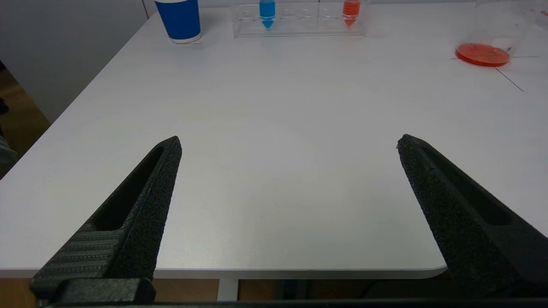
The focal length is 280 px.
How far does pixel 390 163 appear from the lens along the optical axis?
28.8 cm

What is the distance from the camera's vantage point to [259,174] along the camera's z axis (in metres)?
0.282

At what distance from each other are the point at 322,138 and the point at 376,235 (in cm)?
12.5

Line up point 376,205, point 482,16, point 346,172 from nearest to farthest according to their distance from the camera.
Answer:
point 376,205
point 346,172
point 482,16

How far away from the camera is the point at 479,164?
28.5 centimetres

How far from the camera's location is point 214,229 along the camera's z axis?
0.239 meters

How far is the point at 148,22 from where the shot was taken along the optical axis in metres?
0.574

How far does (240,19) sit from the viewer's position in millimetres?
494

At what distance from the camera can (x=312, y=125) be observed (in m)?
0.334

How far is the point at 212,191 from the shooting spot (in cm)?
26.9

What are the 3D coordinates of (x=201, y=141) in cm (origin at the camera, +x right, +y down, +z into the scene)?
(-8.1, -1.2, 32.0)

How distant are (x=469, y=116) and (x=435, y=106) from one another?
1.55 inches

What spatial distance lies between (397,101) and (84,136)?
1.310 feet

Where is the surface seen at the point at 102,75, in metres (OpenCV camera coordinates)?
(-0.266, -0.121, 0.432)

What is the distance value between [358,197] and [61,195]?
0.947 feet

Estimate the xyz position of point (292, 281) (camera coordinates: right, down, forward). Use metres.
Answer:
(0.017, 0.108, 0.229)

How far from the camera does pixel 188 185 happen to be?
275 millimetres

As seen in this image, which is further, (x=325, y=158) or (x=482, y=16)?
(x=482, y=16)

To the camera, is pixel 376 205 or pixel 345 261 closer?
pixel 345 261

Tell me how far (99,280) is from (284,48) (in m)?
0.463

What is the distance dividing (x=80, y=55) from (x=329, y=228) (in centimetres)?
82.7

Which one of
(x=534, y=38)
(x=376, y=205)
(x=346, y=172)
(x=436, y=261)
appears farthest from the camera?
(x=534, y=38)

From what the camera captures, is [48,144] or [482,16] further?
[482,16]
